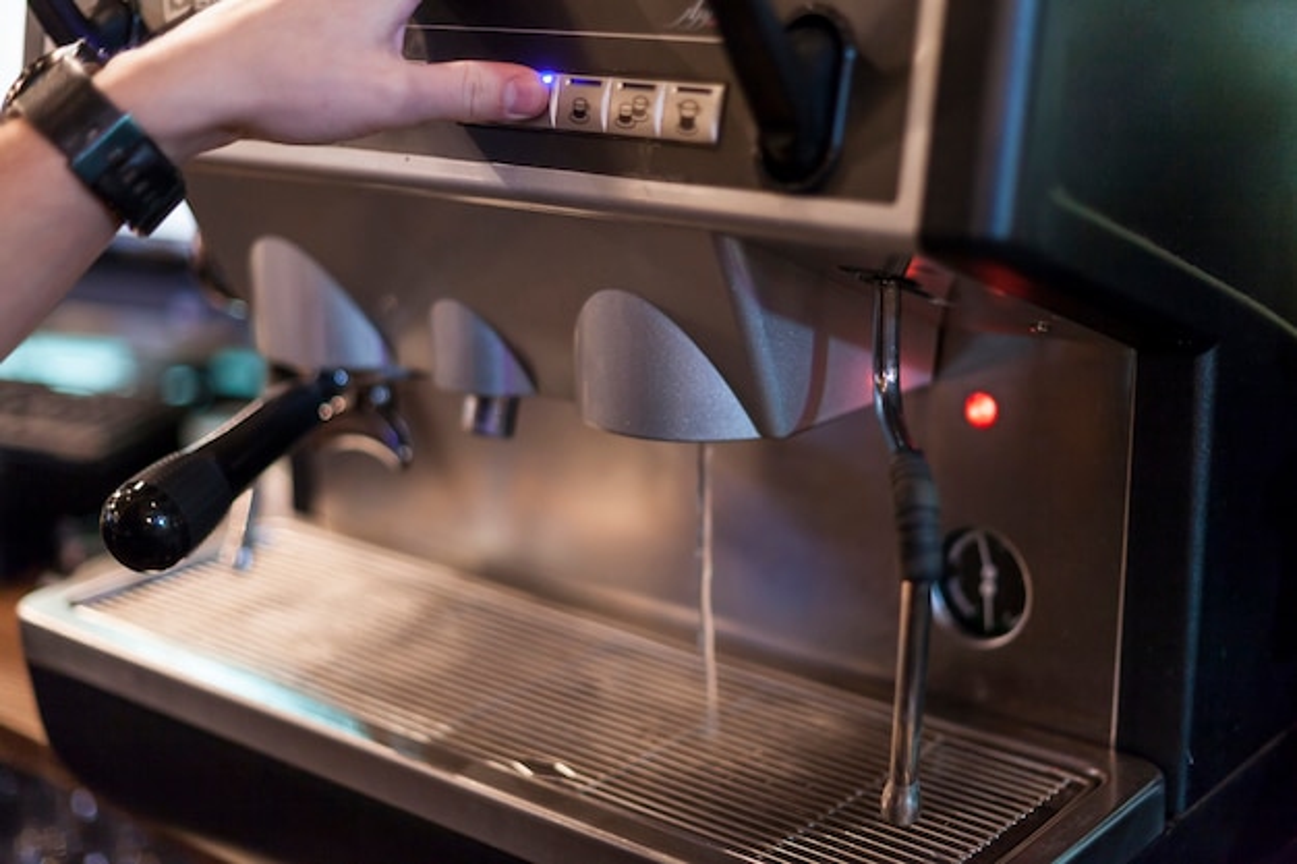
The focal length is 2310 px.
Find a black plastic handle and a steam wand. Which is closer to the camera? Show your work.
Black plastic handle: pixel (208, 477), depth ≈ 98.4 cm
Steam wand: pixel (912, 554), depth ≈ 85.0 cm
Comparison: 85.0 < 98.4
Answer: steam wand
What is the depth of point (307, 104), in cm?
86.3
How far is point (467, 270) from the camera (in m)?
0.986
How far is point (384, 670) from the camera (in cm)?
110.2
